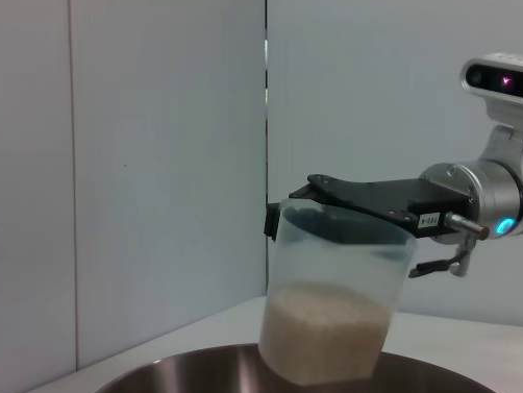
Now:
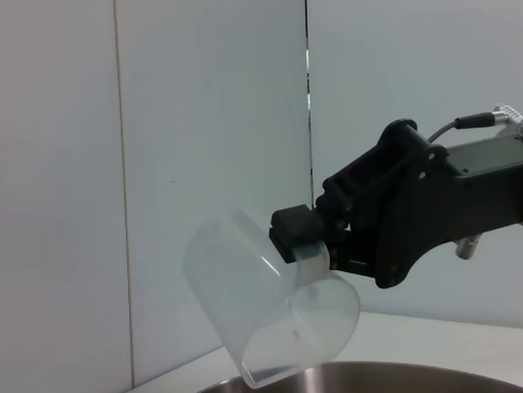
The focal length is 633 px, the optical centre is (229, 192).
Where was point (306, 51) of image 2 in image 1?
[265, 43]
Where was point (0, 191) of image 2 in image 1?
out of view
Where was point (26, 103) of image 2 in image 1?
out of view
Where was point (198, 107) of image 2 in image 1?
[153, 94]
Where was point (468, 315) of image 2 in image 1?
[412, 307]
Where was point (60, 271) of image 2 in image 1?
[4, 252]
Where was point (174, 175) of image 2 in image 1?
[126, 161]
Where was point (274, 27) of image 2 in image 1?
[233, 18]
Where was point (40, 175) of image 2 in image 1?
out of view
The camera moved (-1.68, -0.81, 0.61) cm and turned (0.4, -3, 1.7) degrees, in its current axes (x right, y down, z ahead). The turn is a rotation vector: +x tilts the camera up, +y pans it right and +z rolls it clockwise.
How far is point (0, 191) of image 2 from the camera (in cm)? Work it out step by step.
Match in image 1: out of view, so can't triangulate
Estimated depth ≈ 52.4 cm
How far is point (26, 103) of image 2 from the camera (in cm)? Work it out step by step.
Match in image 1: out of view, so can't triangulate
Estimated depth ≈ 54.4 cm
